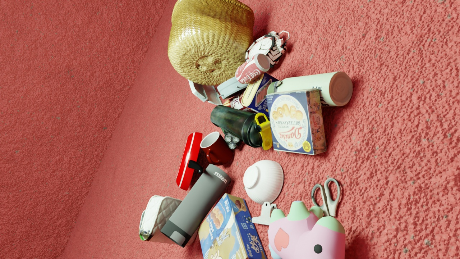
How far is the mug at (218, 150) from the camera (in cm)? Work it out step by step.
Edges: (206, 136), (226, 163)
Actual size parallel to the image plane ≈ 10.7 cm
Size in the image = √((226 - 206)² + (163 - 136)²) = 34 px
Focal length ≈ 330 px
Distance = focal length · actual size / size in the image = 330 · 10.7 / 34 = 103.9 cm
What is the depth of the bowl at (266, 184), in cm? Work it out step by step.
Edges: (262, 159), (262, 204)
Actual size parallel to the image plane ≈ 11.3 cm
Size in the image = 204 - 159 = 45 px
Distance = focal length · actual size / size in the image = 330 · 11.3 / 45 = 82.9 cm
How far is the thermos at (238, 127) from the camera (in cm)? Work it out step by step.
Edges: (210, 120), (271, 132)
Actual size parallel to the image plane ≈ 18.0 cm
Size in the image = √((271 - 210)² + (132 - 120)²) = 62 px
Distance = focal length · actual size / size in the image = 330 · 18.0 / 62 = 95.8 cm
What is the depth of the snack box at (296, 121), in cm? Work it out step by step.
Edges: (297, 90), (305, 154)
Actual size parallel to the image plane ≈ 15.1 cm
Size in the image = √((305 - 297)² + (154 - 90)²) = 64 px
Distance = focal length · actual size / size in the image = 330 · 15.1 / 64 = 77.9 cm
